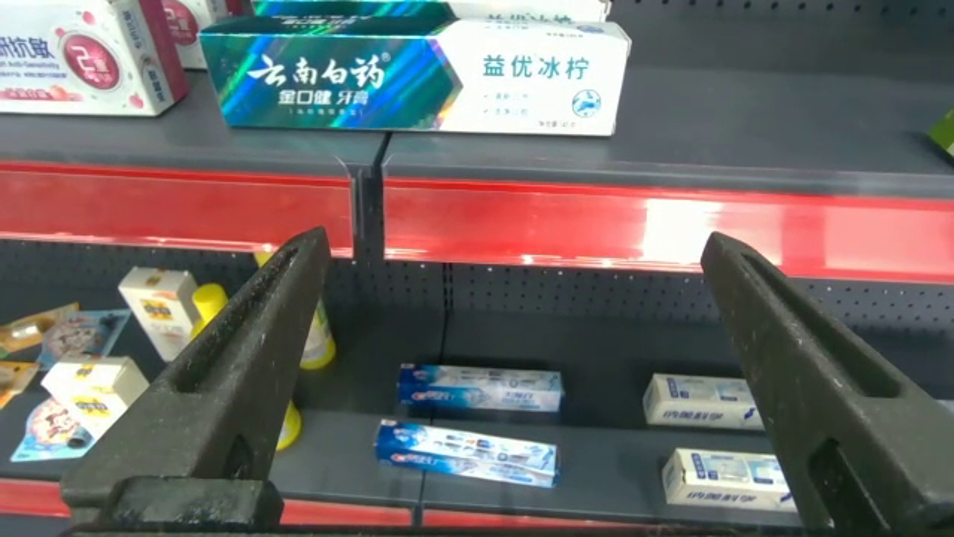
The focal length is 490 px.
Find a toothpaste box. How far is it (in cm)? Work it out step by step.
Position in the image: (415, 446)
Edge pixels: (376, 440), (556, 468)
Apparent span = √((556 - 376)² + (468 - 440)²) = 182 px
Physical span ≈ 19.9 cm
Distance from the camera = focal length × physical span / apparent span = 490 × 19.9 / 182 = 53.6 cm
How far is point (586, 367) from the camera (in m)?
0.661
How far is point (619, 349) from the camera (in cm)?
68.5
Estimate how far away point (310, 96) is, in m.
0.261
